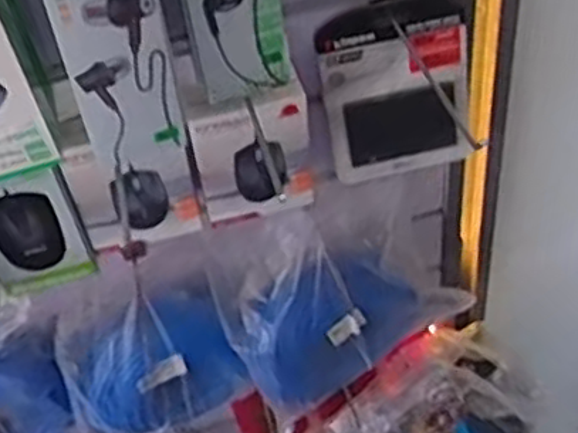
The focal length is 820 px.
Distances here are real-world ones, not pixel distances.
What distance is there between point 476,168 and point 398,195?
92mm

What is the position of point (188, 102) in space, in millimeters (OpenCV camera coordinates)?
(-78, -88, 635)

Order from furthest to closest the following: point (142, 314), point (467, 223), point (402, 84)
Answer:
point (467, 223) > point (142, 314) > point (402, 84)

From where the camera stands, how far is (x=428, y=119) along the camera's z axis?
73.0 centimetres

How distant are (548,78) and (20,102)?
784 millimetres

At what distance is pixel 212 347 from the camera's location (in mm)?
861

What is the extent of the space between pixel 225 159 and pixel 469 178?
1.006 ft

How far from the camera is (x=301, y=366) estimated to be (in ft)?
2.839

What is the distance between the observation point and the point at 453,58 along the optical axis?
701mm

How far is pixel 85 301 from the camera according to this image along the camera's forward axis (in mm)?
785

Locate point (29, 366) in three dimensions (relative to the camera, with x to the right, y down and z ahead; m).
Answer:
(-0.245, 0.140, 0.811)

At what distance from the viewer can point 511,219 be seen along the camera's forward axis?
1331mm

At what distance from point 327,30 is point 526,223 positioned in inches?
29.80

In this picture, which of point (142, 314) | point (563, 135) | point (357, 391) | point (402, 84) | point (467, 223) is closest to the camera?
point (402, 84)

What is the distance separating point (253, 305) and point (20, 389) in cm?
23.6

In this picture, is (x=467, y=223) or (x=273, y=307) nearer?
(x=273, y=307)

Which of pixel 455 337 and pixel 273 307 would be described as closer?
pixel 273 307

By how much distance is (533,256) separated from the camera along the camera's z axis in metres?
1.350

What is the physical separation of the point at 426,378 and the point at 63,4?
2.311ft

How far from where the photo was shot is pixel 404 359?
1027 mm

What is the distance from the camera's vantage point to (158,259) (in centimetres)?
81.6

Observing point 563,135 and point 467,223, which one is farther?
point 563,135

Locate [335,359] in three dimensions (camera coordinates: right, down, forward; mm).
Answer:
(50, 148, 880)
